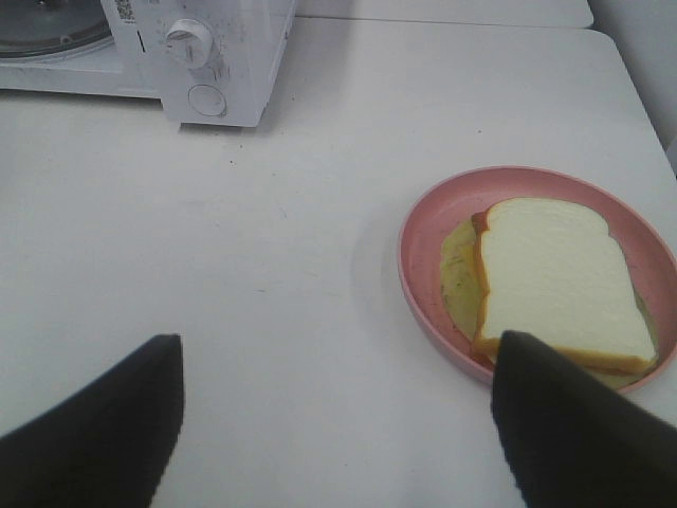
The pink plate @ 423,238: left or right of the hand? right
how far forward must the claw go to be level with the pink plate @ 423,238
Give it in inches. 12.1 inches
